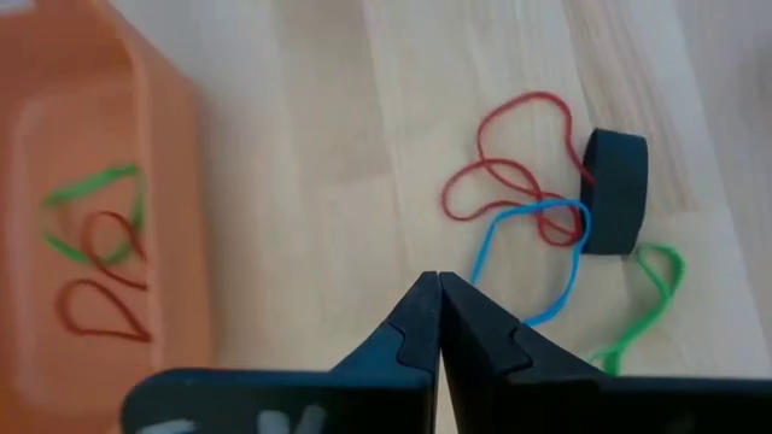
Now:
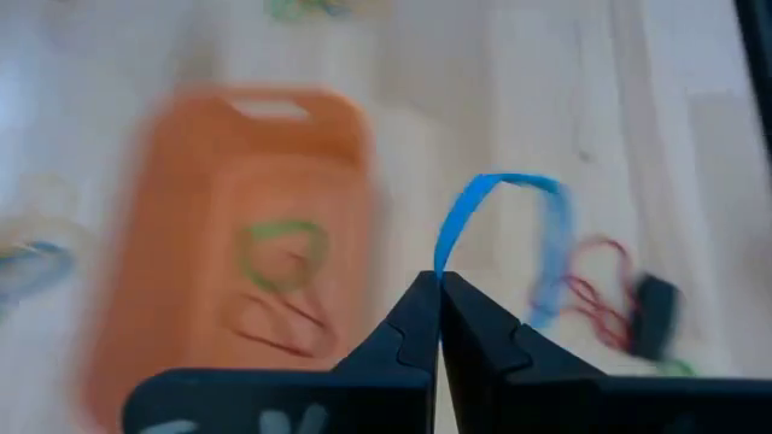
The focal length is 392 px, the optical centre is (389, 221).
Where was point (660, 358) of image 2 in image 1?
[634, 250]
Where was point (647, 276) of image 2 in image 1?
[599, 134]
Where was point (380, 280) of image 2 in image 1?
[234, 222]
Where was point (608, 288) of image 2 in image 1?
[547, 165]
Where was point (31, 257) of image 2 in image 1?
out of view
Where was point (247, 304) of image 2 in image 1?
[73, 291]
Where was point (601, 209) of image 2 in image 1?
[523, 51]
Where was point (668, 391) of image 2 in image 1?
on the gripper
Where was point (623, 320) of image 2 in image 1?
[575, 207]
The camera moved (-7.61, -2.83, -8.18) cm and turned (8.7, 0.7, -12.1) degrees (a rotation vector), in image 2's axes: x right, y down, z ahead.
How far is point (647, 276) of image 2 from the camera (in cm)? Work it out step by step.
Match in image 1: (599, 134)
Lens distortion: small
Corrected for the turn = (599, 134) rotated by (-8.7, -0.7, 12.1) degrees = (597, 239)
Parallax in x = 597 − 647 = -50 px
Pixels from centre = 597 − 389 = 208 px
Depth = (focal length × move right − pixels from centre × move ahead) ÷ parallax = (392 × (-7.61) − 208 × (-8.18)) ÷ (-50) = (-2983.12 − (-1701.44)) ÷ (-50) = -1281.68 ÷ (-50) = 25.6 cm
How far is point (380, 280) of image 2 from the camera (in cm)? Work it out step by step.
Match in image 1: (234, 222)
Lens distortion: small
Corrected for the turn = (234, 222) rotated by (-8.7, -0.7, 12.1) degrees = (225, 248)
Parallax in x = 225 − 380 = -155 px
Pixels from centre = 225 − 389 = -164 px
Depth = (focal length × move right − pixels from centre × move ahead) ÷ parallax = (392 × (-7.61) − (-164) × (-8.18)) ÷ (-155) = (-2983.12 − 1341.52) ÷ (-155) = -4324.64 ÷ (-155) = 27.9 cm
